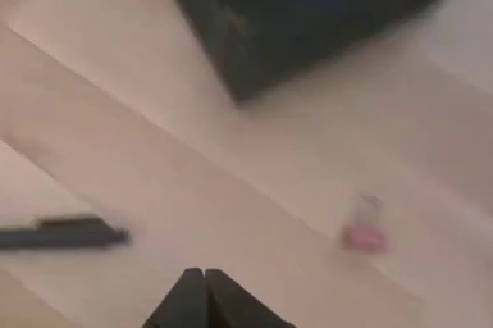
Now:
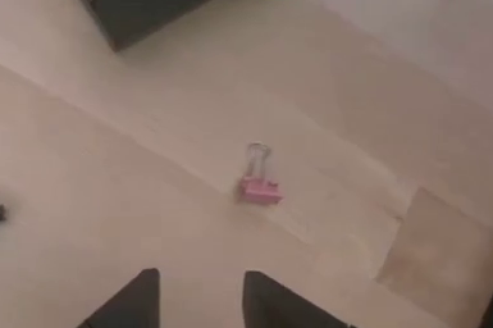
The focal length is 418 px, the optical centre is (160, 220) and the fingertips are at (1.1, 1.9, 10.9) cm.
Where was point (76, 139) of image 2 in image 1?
[195, 179]
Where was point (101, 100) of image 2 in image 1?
[221, 148]
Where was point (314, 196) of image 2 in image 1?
[424, 251]
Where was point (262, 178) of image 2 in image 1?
[368, 228]
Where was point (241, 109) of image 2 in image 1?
[352, 163]
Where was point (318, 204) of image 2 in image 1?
[428, 259]
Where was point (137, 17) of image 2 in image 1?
[260, 72]
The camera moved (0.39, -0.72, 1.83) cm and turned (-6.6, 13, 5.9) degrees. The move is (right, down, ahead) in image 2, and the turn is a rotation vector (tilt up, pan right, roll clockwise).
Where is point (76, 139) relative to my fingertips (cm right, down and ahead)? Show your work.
Same point in image 1: (195, 179)
Lens distortion: small, but the point shifts too little to triangulate reliably
Depth by eye ≈ 16.3 cm
Right of the camera = (x − centre x) × depth ÷ focal length = (76 − 160) × 16.3 ÷ 418 = -3.3 cm
Down from the camera = (y − centre y) × depth ÷ focal length = (139 − 220) × 16.3 ÷ 418 = -3.2 cm
From the fingertips = (right, down, depth) − fingertips = (-3.3, -3.2, 16.3) − (1.1, 1.9, 10.9) = (-4.4, -5.1, 5.4) cm
Would the fingertips close on that exact spot? no
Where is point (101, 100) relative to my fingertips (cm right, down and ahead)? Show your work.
Same point in image 1: (221, 148)
Lens distortion: small
Without the rotation = (221, 148) rotated by (6.6, -13, -5.9) degrees = (116, 96)
Parallax in x = 116 − 101 = 15 px
Pixels from centre = 116 − 160 = -44 px
Depth = (focal length × move right − pixels from centre × move ahead) ÷ parallax = (418 × 0.39 − (-44) × 1.83) ÷ 15 = (163.02 − (-80.52)) ÷ 15 = 243.54 ÷ 15 = 16.2 cm
Right of the camera = (x − centre x) × depth ÷ focal length = (101 − 160) × 16.2 ÷ 418 = -2.3 cm
Down from the camera = (y − centre y) × depth ÷ focal length = (100 − 220) × 16.2 ÷ 418 = -4.7 cm
From the fingertips = (right, down, depth) − fingertips = (-2.3, -4.7, 16.2) − (1.1, 1.9, 10.9) = (-3.4, -6.6, 5.3) cm
Would the fingertips close on that exact spot? no
